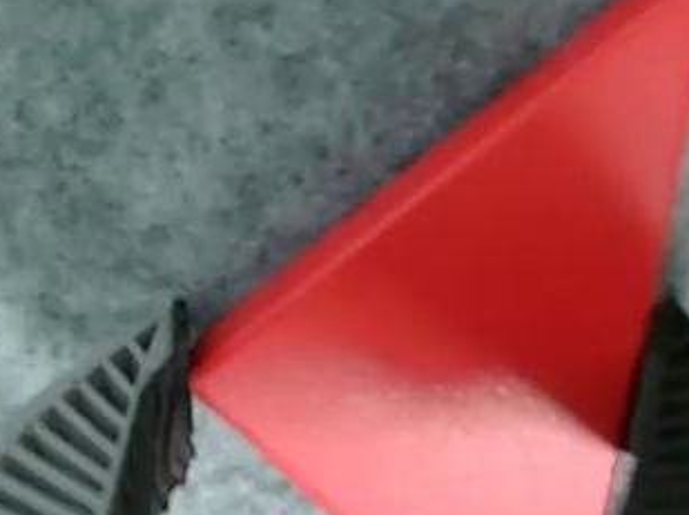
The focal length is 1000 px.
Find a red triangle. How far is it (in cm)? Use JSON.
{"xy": [431, 368], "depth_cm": 12.6}
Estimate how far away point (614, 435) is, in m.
0.129
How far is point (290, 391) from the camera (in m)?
0.128
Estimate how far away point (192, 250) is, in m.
0.137
